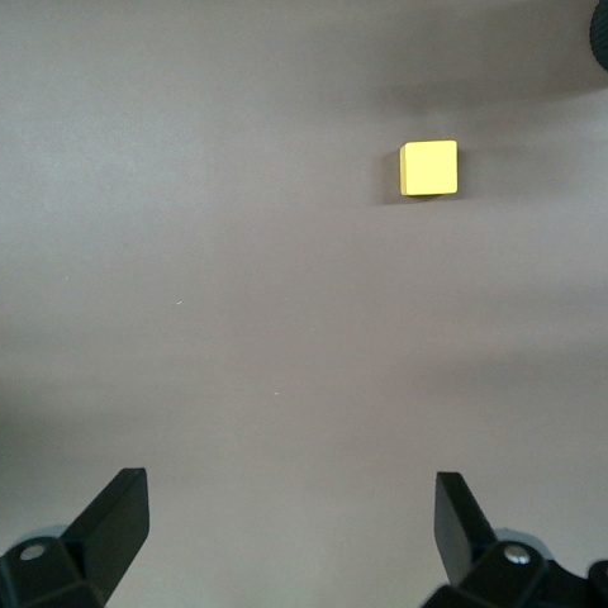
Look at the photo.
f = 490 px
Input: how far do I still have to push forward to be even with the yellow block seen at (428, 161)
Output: Approximately 32.3 cm
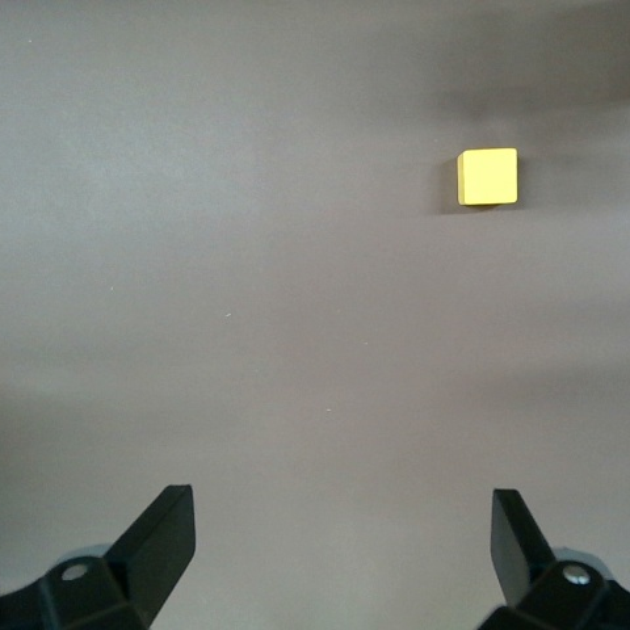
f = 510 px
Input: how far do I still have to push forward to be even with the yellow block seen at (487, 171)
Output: Approximately 32.3 cm
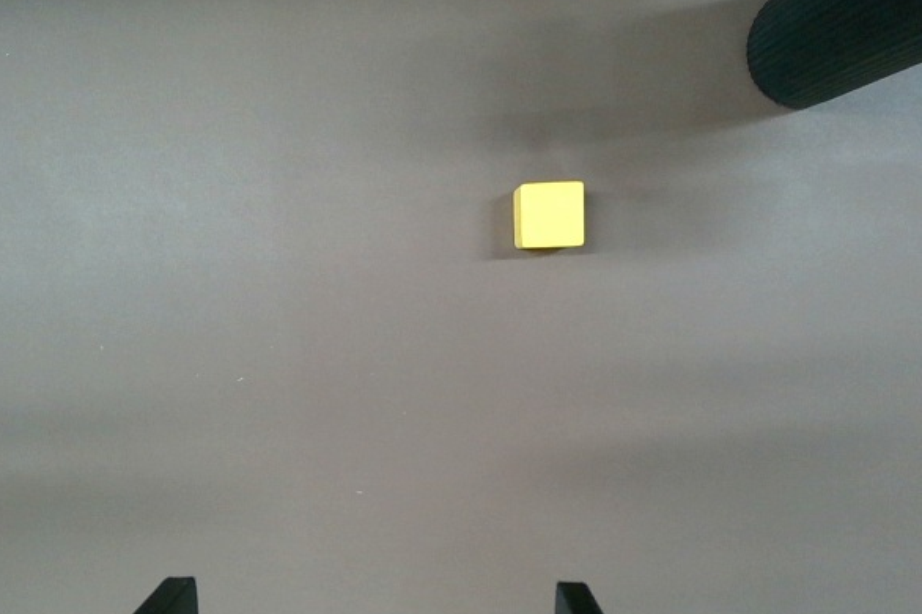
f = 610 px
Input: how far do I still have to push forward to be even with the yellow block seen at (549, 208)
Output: Approximately 32.7 cm
